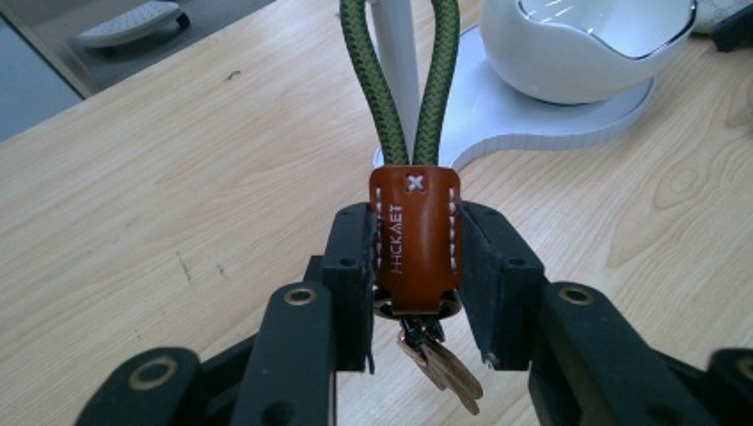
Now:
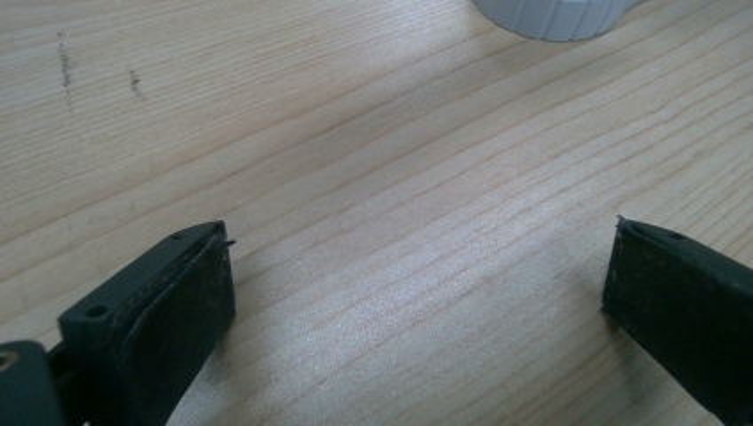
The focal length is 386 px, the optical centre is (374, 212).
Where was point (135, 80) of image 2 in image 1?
[221, 270]
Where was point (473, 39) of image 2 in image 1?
hidden
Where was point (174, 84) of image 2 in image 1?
[241, 267]
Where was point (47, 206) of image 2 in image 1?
[200, 342]
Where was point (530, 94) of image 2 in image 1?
hidden
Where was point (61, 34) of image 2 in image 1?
[178, 252]
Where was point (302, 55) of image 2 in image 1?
[299, 238]
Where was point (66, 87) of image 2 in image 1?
[190, 281]
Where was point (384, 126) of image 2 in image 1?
hidden
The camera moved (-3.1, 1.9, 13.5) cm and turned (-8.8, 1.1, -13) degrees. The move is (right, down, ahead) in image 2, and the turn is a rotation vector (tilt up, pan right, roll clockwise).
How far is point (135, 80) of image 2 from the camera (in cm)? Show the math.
Match in image 1: (221, 270)
Lens distortion: small
Without the rotation = (221, 270) rotated by (8.8, -1.1, 13) degrees = (211, 174)
Parallax in y = 174 − 80 = 94 px
Pixels from centre = 174 − 212 = -38 px
Depth = (focal length × move down − pixels from centre × move ahead) / parallax = (386 × 1.9 − (-38) × 13.5) / 94 = (733.4 − (-513)) / 94 = 1246.4 / 94 = 13.3 cm
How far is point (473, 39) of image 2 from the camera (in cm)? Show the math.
Match in image 1: hidden, so can't triangulate
Depth by eye ≈ 13.8 cm
